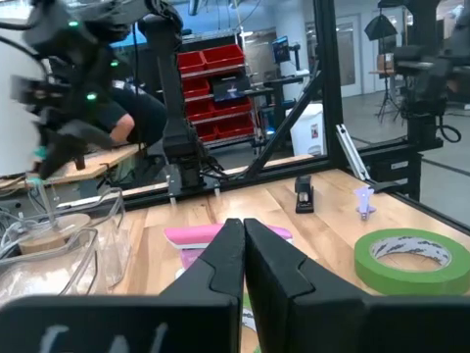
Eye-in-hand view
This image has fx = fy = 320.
[INFO] lateral and vertical fingertip move to the green tape roll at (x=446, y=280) (cm; positive means right and down): [22.7, 15.3]
[INFO] fingertip plane to the green tape roll (cm): 17.3
